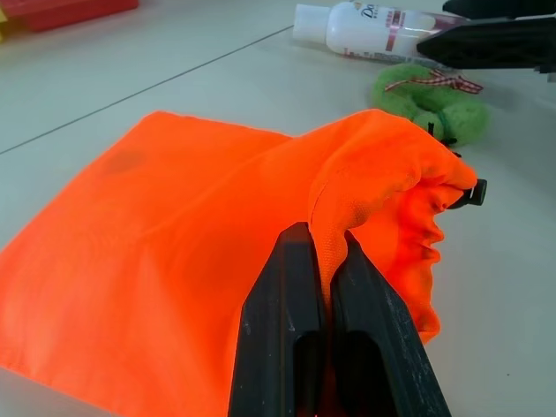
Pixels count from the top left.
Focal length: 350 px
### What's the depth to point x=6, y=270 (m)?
The camera is 0.139 m from point x=6, y=270.

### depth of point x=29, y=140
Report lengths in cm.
Maybe 22.8 cm.

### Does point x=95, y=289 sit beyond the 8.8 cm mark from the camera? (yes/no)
yes

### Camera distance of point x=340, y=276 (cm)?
Maybe 6.9 cm.

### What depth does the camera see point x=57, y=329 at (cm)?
12.4 cm.

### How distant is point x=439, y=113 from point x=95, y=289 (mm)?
Roughly 210 mm.

